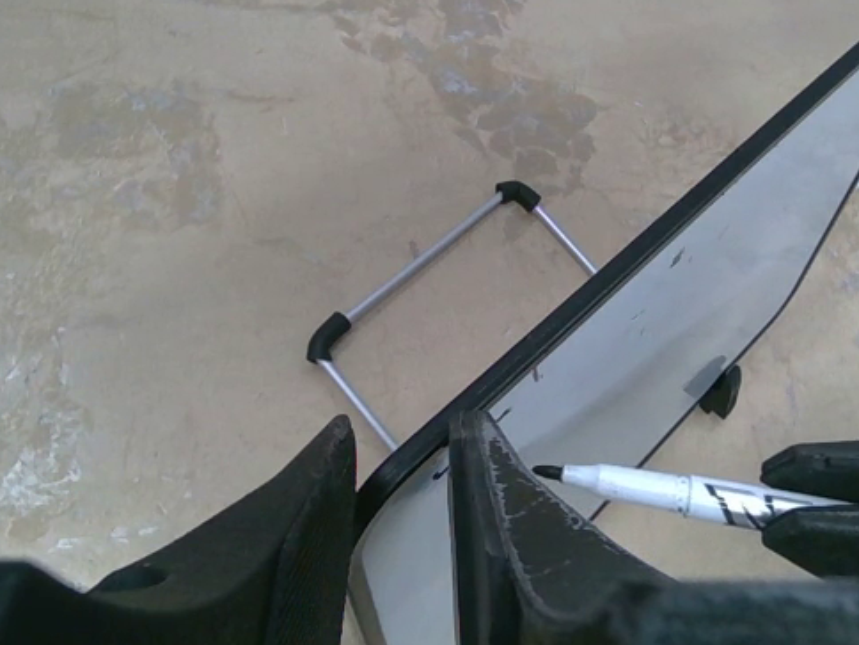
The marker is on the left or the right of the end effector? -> right
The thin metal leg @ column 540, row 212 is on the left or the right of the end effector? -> right
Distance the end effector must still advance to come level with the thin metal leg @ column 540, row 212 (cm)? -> 23.6 centimetres
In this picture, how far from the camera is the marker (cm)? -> 17.0 centimetres
